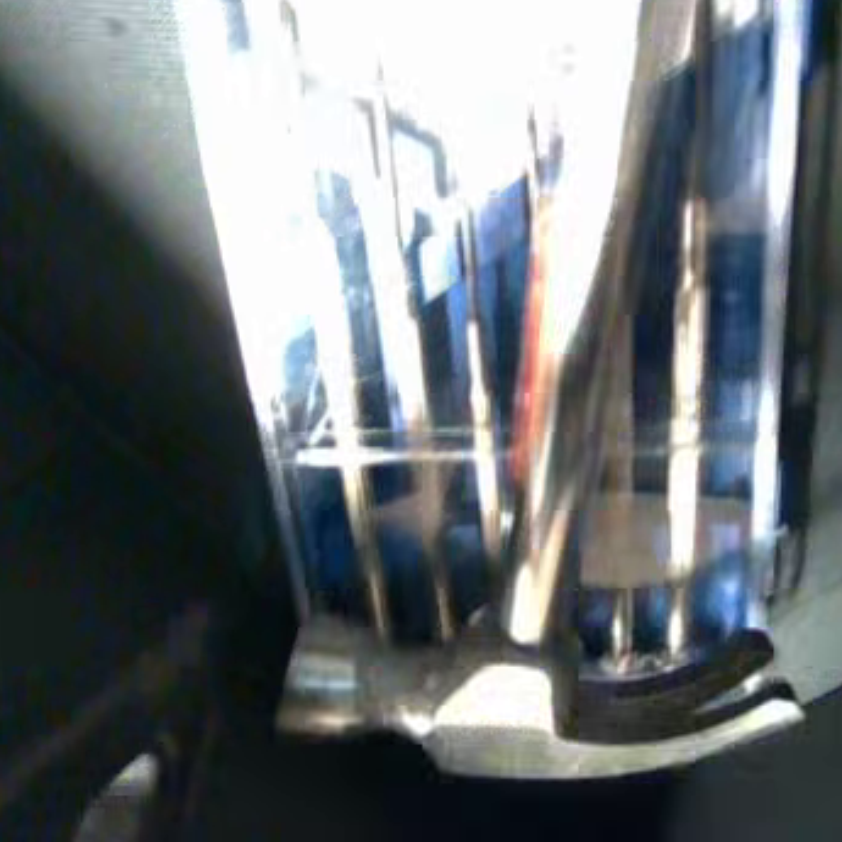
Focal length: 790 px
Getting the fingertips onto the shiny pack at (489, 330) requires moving 6 mm to the left, 34 mm up and 31 mm forward.
